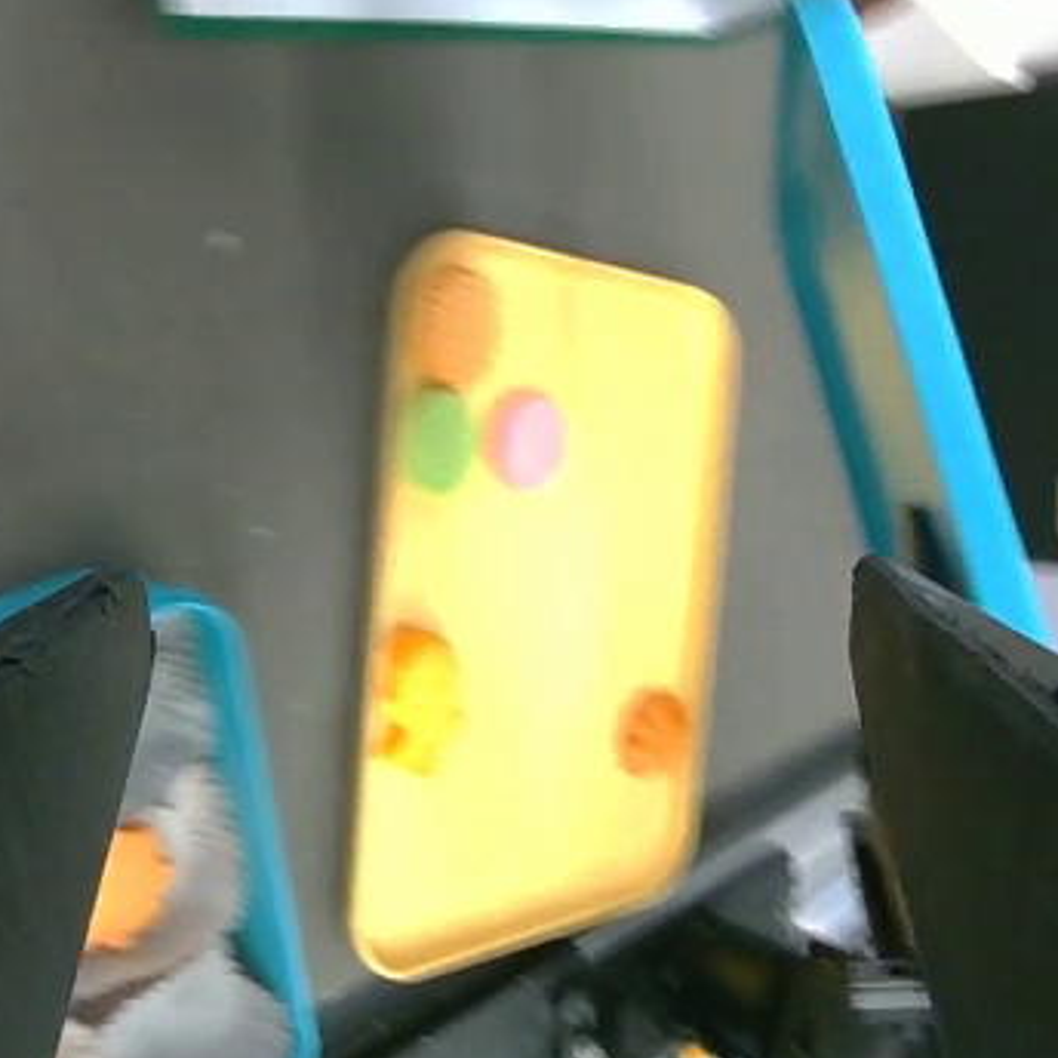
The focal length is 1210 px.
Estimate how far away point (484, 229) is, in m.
0.516
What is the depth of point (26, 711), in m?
0.111
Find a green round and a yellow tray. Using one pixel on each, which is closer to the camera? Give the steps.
Green round: pixel (441, 432), depth ≈ 49.1 cm
Yellow tray: pixel (564, 389), depth ≈ 55.0 cm
Depths: 49.1 < 55.0
Answer: green round
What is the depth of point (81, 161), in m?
0.390
